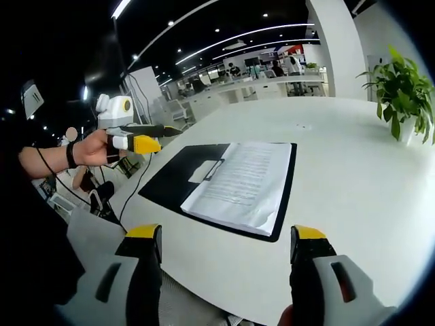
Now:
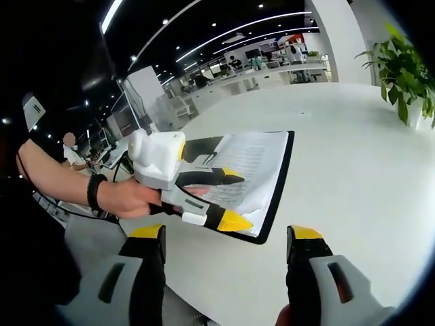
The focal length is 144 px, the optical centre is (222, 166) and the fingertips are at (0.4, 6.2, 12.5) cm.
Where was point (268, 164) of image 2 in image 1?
[274, 172]
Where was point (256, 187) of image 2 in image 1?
[266, 193]
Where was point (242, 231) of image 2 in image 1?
[255, 230]
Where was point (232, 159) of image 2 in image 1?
[240, 166]
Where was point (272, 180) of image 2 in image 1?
[280, 187]
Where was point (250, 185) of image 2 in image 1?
[260, 190]
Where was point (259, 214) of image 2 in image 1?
[271, 216]
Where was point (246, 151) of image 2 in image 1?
[253, 159]
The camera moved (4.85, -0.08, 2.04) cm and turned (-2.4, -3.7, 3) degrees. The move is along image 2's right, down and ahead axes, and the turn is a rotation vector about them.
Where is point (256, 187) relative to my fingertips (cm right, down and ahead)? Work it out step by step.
Match in image 1: (266, 193)
Lens distortion: too large to triangulate
Depth ≈ 25.3 cm
Right of the camera ≈ 6.1 cm
Down from the camera ≈ 3.9 cm
From the fingertips = (right, down, depth) − fingertips = (6.1, 3.9, 25.3) − (0.4, 6.2, 12.5) = (5.7, -2.3, 12.8) cm
Would the fingertips close on that exact spot? no
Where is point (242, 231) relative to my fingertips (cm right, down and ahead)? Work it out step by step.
Match in image 1: (255, 230)
Lens distortion: too large to triangulate
Depth ≈ 20.2 cm
Right of the camera ≈ 3.0 cm
Down from the camera ≈ 9.9 cm
From the fingertips = (right, down, depth) − fingertips = (3.0, 9.9, 20.2) − (0.4, 6.2, 12.5) = (2.6, 3.7, 7.7) cm
Would the fingertips close on that exact spot? no
